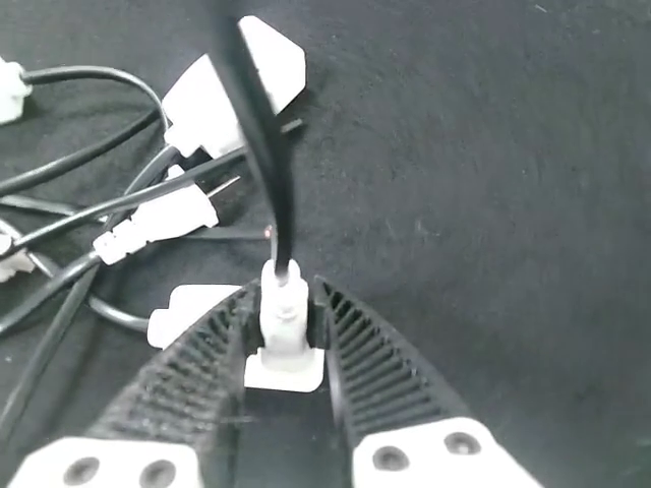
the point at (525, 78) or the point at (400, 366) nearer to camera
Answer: point at (400, 366)
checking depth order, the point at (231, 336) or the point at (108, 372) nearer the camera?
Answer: point at (231, 336)
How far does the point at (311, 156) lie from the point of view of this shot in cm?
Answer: 16.8
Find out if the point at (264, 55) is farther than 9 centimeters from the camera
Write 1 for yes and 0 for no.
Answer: 1
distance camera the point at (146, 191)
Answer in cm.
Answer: 14.8
